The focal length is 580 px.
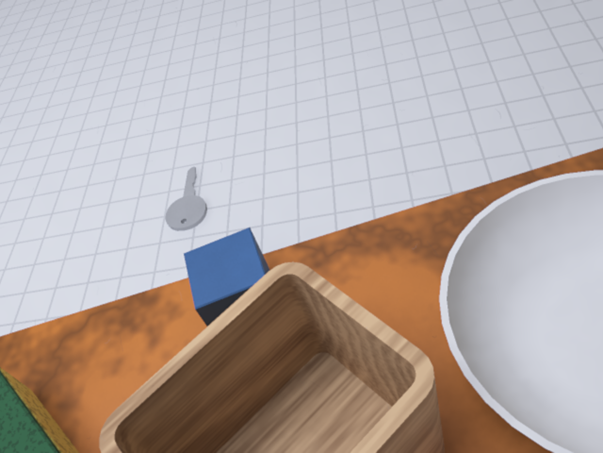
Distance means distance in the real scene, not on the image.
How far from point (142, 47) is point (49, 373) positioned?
326mm

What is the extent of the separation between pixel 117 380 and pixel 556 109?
30.1 centimetres

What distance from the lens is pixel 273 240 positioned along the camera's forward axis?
34.5cm

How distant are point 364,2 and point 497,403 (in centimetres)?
37.1

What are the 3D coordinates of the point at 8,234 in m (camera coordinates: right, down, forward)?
(-0.209, 0.006, 0.407)

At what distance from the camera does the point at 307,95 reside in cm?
42.6

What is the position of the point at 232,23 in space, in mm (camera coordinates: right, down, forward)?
(-63, -183, 521)

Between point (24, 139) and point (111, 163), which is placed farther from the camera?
point (24, 139)

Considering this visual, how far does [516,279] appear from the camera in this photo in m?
0.281

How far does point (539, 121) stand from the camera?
0.356 metres

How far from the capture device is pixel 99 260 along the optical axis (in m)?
0.369

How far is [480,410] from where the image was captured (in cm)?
25.5

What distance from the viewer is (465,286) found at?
267mm

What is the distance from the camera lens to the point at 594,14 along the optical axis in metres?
0.407

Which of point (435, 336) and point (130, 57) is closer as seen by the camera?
point (435, 336)

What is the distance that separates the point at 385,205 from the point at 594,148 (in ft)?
0.393

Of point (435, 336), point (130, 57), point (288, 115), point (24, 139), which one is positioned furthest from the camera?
point (130, 57)
